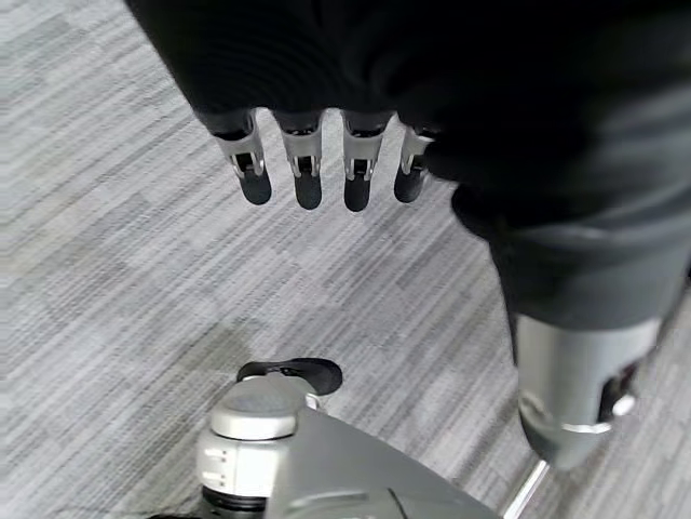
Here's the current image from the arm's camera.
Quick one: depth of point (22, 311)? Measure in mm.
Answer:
From the viewpoint of this photo, point (22, 311) is 520 mm away.
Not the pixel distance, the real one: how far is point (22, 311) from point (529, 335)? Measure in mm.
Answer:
The Euclidean distance from point (22, 311) to point (529, 335) measures 704 mm.
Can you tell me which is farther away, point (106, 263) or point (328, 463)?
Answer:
Depth comparison of point (106, 263) and point (328, 463): the farther is point (106, 263).
